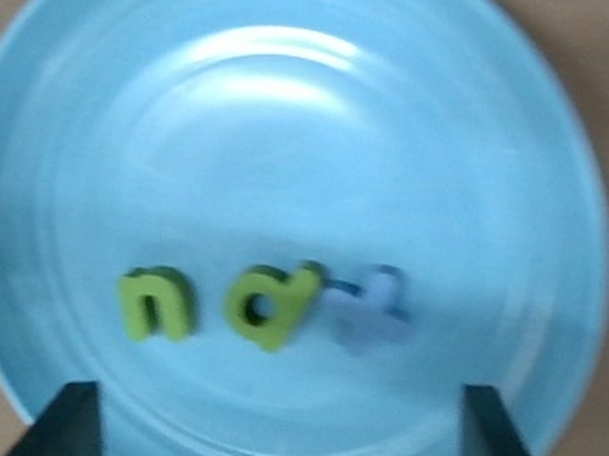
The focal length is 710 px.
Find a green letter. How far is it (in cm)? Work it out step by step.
Pixel: (268, 302)
Edges: (241, 275), (304, 315)
Size in the image = √((304 − 241)² + (315 − 275)²) = 75 px
Real size ≈ 2.3 cm
Distance = focal length × real size ÷ size in the image = 710 × 2.3 ÷ 75 = 21.8 cm
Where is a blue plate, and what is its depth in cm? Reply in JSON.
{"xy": [239, 89], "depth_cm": 22.0}
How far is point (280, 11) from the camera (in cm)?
20.9
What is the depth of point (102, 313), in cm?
24.1
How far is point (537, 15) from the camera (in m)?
0.201
